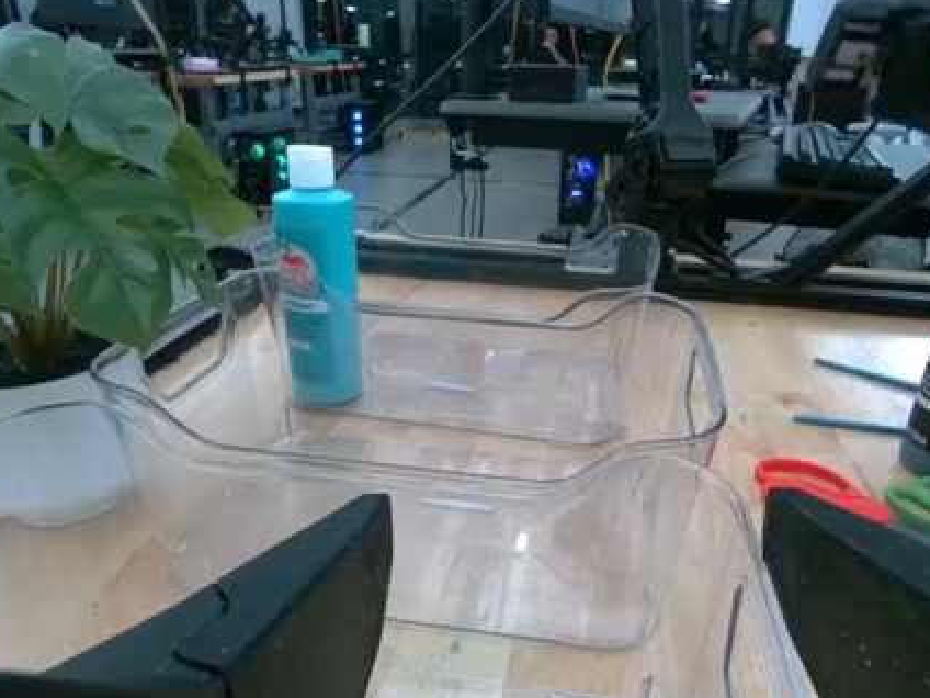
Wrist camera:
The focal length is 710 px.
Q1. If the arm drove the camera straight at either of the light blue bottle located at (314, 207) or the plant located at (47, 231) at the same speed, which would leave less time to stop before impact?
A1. The plant.

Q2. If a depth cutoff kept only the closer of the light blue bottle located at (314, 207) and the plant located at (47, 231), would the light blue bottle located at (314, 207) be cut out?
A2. Yes.

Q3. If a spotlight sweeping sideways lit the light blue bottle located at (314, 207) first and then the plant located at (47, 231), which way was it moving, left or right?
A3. Left.

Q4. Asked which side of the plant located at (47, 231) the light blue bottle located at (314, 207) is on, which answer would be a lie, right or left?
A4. Left.

